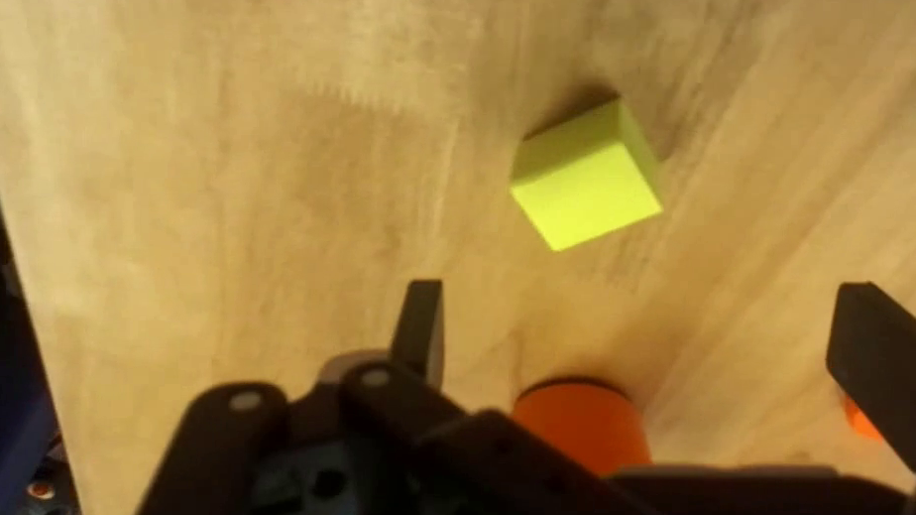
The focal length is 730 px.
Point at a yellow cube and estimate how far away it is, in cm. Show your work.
Pixel: (583, 176)
Opposite edges: (561, 124), (608, 231)
Size in the image = √((608 - 561)² + (231 - 124)²) = 117 px
Real size ≈ 3.4 cm
Depth = focal length × real size / size in the image = 730 × 3.4 / 117 = 21.2 cm
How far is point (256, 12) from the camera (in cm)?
19.9
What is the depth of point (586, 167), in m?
0.19
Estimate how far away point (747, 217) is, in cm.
23.7
